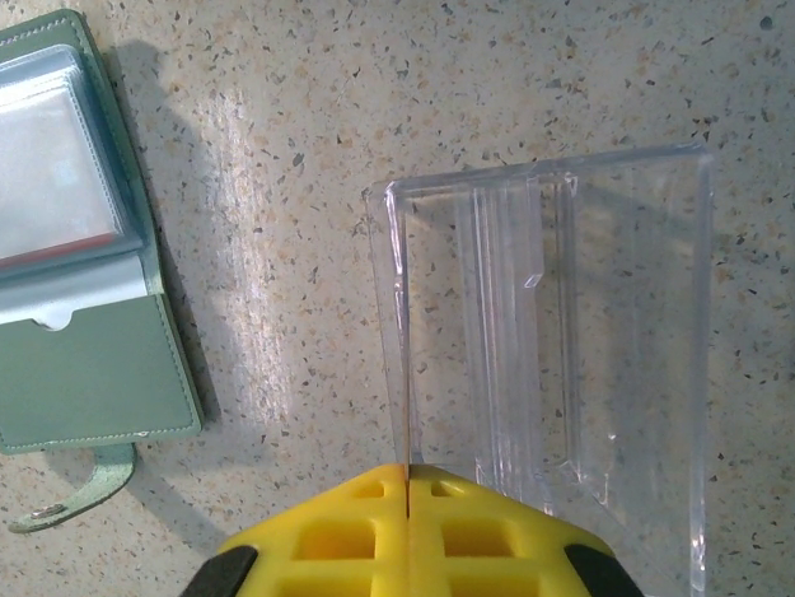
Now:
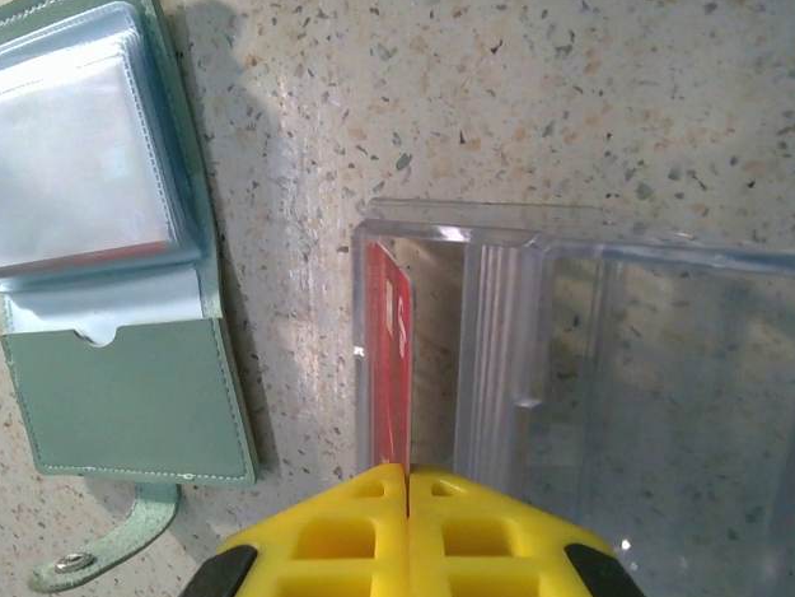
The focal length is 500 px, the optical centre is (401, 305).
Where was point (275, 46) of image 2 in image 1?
[192, 76]
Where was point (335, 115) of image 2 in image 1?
[243, 126]
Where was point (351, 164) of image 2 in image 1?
[259, 164]
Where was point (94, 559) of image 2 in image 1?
[65, 507]
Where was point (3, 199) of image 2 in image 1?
out of view
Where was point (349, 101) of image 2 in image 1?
[253, 115]
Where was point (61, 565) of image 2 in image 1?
[37, 513]
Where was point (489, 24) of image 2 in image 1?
[351, 57]
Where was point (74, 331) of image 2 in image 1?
[32, 320]
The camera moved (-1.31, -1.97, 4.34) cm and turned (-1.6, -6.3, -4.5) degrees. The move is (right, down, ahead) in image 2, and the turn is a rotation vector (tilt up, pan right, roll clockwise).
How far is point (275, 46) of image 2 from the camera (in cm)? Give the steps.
Match in image 1: (192, 76)
Lens distortion: small
Corrected for the turn = (192, 76) rotated by (1.6, 6.3, 4.5) degrees = (270, 54)
Parallax in y = 54 − 46 = 8 px, too small to triangulate
Depth ≈ 13.3 cm
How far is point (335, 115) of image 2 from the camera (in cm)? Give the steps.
Match in image 1: (243, 126)
Lens distortion: small
Corrected for the turn = (243, 126) rotated by (1.6, 6.3, 4.5) degrees = (315, 106)
Parallax in x = 315 − 335 = -20 px
Pixels from centre = 315 − 401 = -86 px
Depth = (focal length × move right − pixels from centre × move ahead) ÷ parallax = (500 × (-1.31) − (-86) × 4.34) ÷ (-20) = (-655 − (-373.24)) ÷ (-20) = -281.76 ÷ (-20) = 14.1 cm
